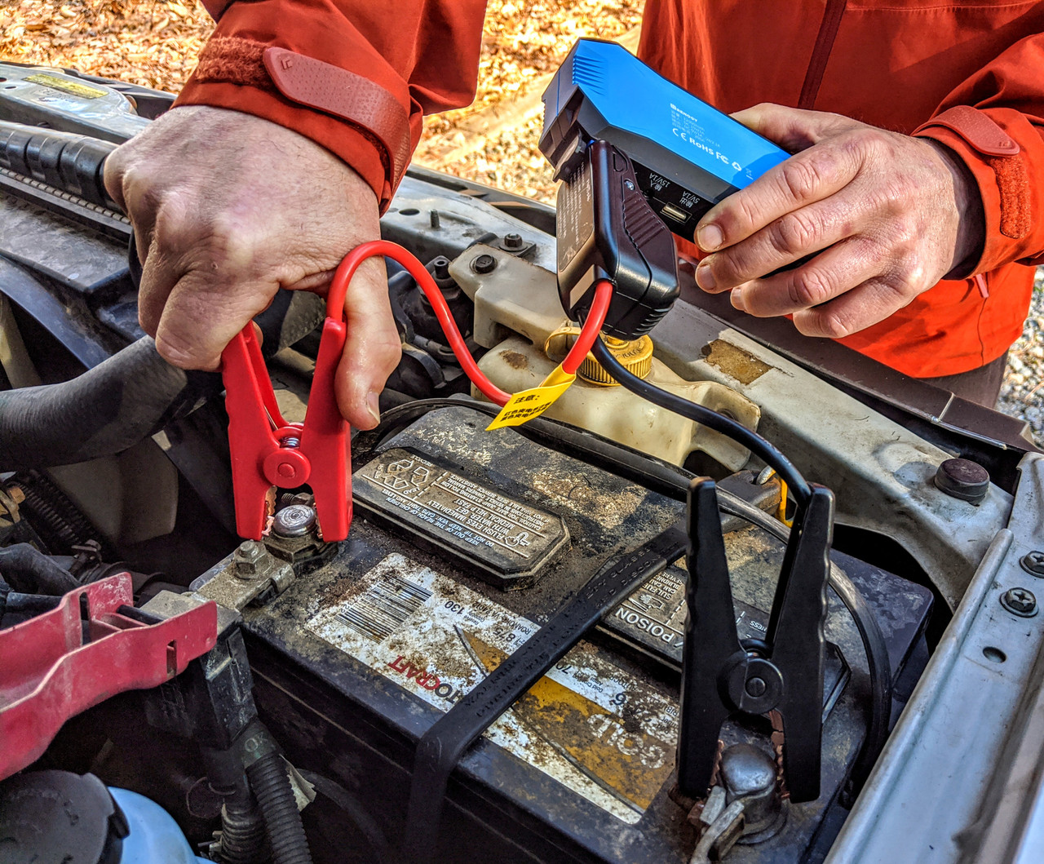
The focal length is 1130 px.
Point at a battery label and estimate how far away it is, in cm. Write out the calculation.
Pixel: (547, 720)
Edge pixels: (347, 591), (670, 773)
Size in the image = √((670 − 347)² + (773 − 591)²) = 371 px
Actual size ≈ 13.8 cm
Distance = focal length × actual size ÷ size in the image = 1130 × 13.8 ÷ 371 = 42.0 cm
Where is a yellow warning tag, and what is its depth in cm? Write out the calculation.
Pixel: (533, 400)
Edge pixels: (487, 431), (574, 375)
Size in the image = √((574 − 487)² + (431 − 375)²) = 103 px
Actual size ≈ 3.7 cm
Distance = focal length × actual size ÷ size in the image = 1130 × 3.7 ÷ 103 = 40.6 cm
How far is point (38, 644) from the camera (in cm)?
34.9
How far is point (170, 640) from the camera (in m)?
0.373
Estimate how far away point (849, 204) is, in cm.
47.4
